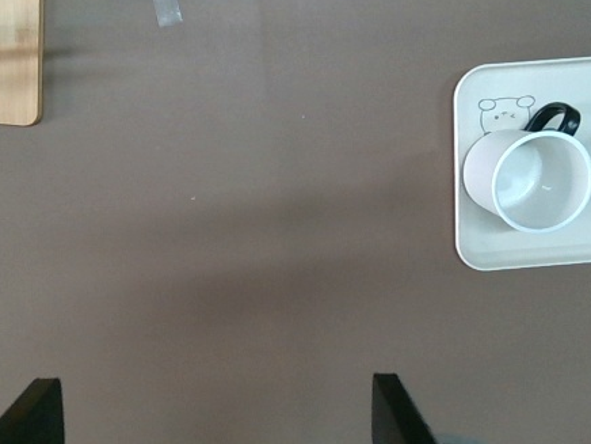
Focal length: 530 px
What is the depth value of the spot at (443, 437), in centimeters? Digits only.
64.1
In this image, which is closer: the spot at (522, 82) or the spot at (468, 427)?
spot at (522, 82)
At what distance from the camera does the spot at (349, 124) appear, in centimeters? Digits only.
55.1
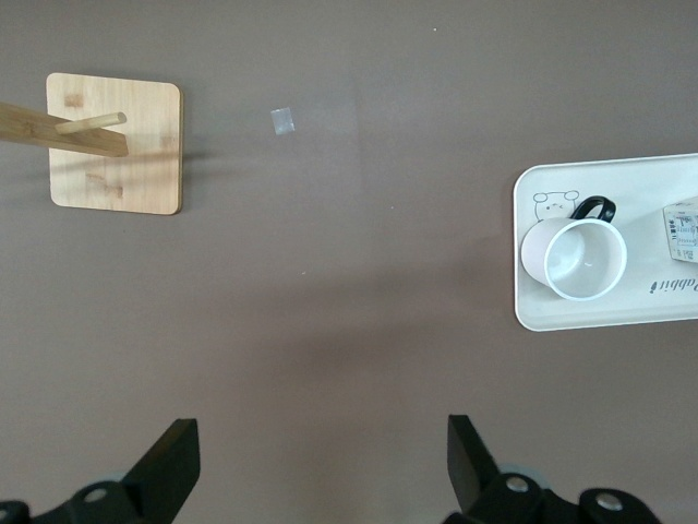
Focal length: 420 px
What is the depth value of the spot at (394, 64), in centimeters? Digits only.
51.8
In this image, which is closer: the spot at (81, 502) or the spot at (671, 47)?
spot at (81, 502)
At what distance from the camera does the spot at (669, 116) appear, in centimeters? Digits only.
53.2
